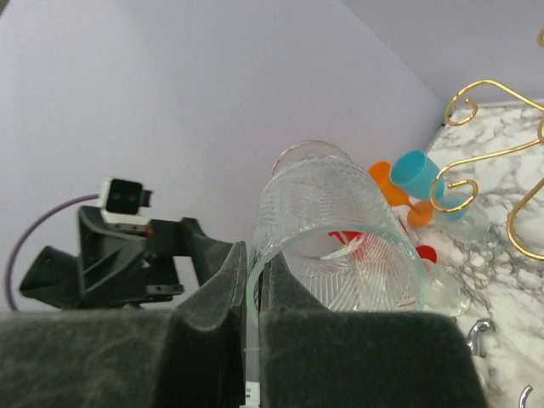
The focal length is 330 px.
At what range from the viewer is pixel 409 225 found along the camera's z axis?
2.635 ft

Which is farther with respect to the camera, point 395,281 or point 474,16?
point 474,16

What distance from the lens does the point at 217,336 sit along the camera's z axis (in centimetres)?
6.2

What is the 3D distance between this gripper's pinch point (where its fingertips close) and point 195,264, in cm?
26.3

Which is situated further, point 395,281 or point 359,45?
point 359,45

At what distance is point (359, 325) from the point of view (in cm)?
3.2

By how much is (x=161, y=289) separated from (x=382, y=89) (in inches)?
29.66

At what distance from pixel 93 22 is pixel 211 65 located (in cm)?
23.6

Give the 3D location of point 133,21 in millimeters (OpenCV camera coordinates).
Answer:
(-283, -372, 663)

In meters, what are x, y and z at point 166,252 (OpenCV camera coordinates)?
(-0.128, 0.055, 0.391)

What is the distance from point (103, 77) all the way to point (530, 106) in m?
0.889

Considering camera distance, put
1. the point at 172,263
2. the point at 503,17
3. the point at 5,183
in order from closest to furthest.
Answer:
1. the point at 172,263
2. the point at 503,17
3. the point at 5,183

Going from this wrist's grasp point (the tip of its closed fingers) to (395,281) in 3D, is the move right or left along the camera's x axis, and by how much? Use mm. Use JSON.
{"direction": "right", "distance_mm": 57}

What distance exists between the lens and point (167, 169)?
2.446 feet

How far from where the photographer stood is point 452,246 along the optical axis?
675 mm

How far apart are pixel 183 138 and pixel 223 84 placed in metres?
0.149

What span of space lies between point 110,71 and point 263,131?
342 millimetres

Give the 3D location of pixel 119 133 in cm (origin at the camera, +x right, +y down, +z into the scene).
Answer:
(-32.8, -15.3, 70.0)

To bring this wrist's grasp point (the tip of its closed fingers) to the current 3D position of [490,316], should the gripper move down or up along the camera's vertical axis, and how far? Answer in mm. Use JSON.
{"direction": "down", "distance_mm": 164}

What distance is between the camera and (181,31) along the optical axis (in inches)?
27.23

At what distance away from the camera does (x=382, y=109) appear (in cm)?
87.2

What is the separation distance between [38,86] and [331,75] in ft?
2.058

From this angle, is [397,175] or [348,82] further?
[348,82]

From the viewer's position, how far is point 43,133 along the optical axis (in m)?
0.660

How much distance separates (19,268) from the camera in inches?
27.54

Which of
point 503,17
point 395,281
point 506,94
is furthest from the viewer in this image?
point 506,94

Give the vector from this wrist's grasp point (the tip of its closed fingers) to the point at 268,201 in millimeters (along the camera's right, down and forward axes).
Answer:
(3, -22, 10)
